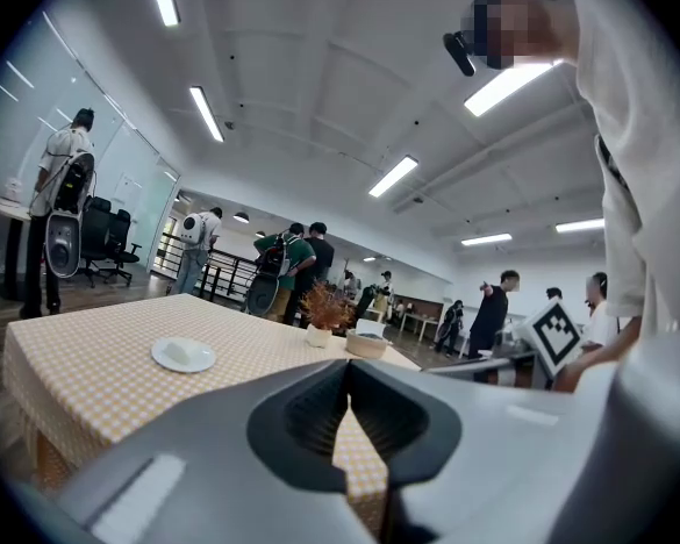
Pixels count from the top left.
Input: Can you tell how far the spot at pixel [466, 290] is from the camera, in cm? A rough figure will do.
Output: Looks like 469 cm.
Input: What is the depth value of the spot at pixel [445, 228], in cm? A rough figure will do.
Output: 456 cm, roughly.
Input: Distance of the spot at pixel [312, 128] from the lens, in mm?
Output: Depth: 2793 mm.
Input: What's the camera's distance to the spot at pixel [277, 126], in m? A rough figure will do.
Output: Looks like 2.85 m.
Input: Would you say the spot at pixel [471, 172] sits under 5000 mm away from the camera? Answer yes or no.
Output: yes
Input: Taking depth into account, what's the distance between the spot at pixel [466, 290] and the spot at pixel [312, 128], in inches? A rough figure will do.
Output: Around 230 in, point to point.
